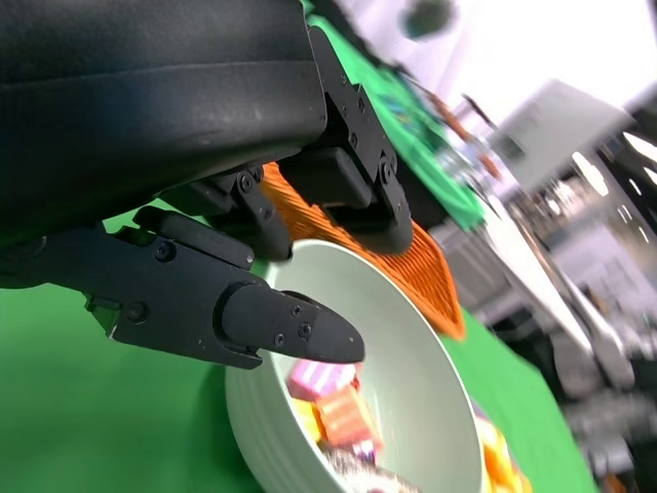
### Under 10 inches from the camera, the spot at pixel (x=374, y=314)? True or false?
False.

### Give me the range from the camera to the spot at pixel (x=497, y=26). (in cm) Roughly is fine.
The depth of the spot at pixel (x=497, y=26) is 184 centimeters.

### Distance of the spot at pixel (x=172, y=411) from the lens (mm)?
The camera sees the spot at pixel (x=172, y=411) at a depth of 239 millimeters.

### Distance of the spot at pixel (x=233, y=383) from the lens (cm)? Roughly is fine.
The spot at pixel (x=233, y=383) has a depth from the camera of 22 centimeters.

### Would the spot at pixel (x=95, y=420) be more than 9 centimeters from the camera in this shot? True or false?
True.

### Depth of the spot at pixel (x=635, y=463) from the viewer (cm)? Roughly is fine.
Along the camera's viewing axis, the spot at pixel (x=635, y=463) is 217 centimeters out.

